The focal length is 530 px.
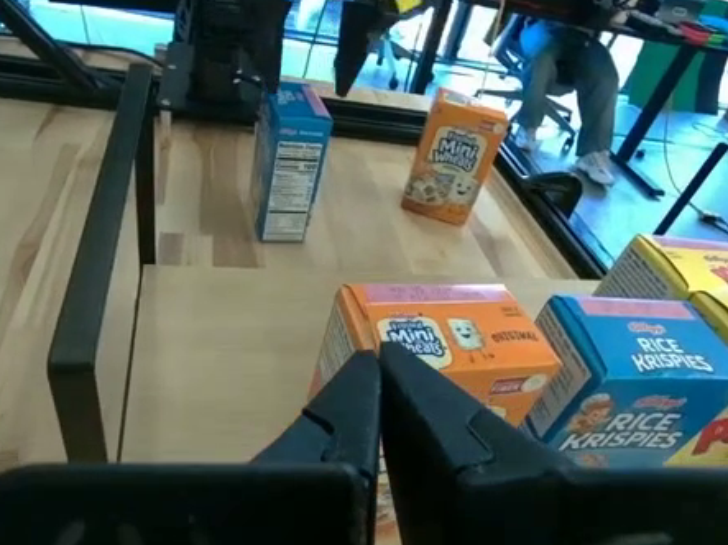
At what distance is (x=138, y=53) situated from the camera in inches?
28.21

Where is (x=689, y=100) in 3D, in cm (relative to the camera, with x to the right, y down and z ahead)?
(236.2, -125.4, 402.4)

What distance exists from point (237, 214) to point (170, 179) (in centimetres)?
8.1

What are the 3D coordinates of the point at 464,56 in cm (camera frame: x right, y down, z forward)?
(66.2, -144.7, 361.2)

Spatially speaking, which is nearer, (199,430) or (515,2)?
(199,430)

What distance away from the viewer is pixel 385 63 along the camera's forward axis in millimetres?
3445

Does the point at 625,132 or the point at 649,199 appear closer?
the point at 649,199

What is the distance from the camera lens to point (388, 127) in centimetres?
70.3

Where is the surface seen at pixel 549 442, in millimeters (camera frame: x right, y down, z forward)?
(74, 68, 219)

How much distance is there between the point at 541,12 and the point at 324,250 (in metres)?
2.237

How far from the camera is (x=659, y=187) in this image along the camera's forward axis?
124.23 inches

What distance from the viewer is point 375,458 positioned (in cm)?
6.4

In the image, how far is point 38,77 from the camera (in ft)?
1.888

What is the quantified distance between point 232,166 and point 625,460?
452mm

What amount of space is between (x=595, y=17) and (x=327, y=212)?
2.298 meters

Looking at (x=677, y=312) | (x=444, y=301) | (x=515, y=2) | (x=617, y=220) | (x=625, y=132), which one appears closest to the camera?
(x=444, y=301)

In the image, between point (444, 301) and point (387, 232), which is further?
point (387, 232)

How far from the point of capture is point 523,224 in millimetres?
618

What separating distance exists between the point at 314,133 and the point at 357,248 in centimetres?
12.5

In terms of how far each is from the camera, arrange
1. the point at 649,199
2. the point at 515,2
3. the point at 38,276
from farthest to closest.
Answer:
1. the point at 649,199
2. the point at 515,2
3. the point at 38,276

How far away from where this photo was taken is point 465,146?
527 mm

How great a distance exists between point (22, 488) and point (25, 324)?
1.217 ft

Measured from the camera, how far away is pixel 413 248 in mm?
524
